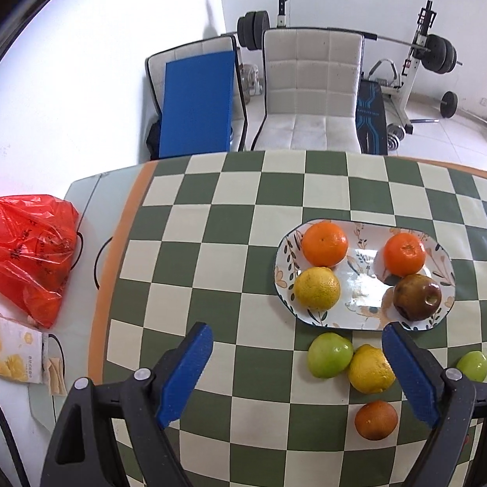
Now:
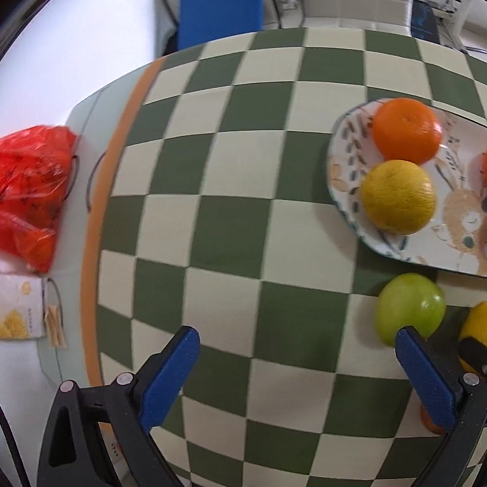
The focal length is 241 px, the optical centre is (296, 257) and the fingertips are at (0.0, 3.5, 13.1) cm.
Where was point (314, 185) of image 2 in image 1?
[267, 283]
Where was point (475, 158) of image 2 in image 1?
[380, 250]
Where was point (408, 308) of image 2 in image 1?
[326, 354]
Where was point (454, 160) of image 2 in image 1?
[362, 255]
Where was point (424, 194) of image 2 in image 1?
[328, 288]
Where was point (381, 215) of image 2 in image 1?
[305, 302]
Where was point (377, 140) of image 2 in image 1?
[305, 253]
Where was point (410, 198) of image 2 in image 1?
[319, 291]
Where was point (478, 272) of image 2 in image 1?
[378, 328]
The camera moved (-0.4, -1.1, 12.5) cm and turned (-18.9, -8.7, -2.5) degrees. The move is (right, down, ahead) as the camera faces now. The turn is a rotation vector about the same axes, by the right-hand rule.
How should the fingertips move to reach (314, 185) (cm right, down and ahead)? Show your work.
In image 1: (267, 283)
Lens distortion: too large to triangulate
Depth by eye ≈ 21.1 cm
Right of the camera ≈ 1.6 cm
Down from the camera ≈ -6.6 cm
From the fingertips = (right, down, depth) − fingertips = (1.6, -6.6, 21.1) − (0.0, 3.5, 13.1) = (1.6, -10.1, 8.0) cm
Between the fingers? no
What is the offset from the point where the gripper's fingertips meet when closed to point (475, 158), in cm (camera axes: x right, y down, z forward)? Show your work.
In image 1: (380, 250)
Lens distortion: too large to triangulate
Depth by eye ≈ 18.1 cm
Right of the camera ≈ 18.5 cm
Down from the camera ≈ -10.2 cm
From the fingertips = (right, down, depth) − fingertips = (18.5, -10.2, 18.1) − (0.0, 3.5, 13.1) = (18.5, -13.7, 5.0) cm
Between the fingers? no
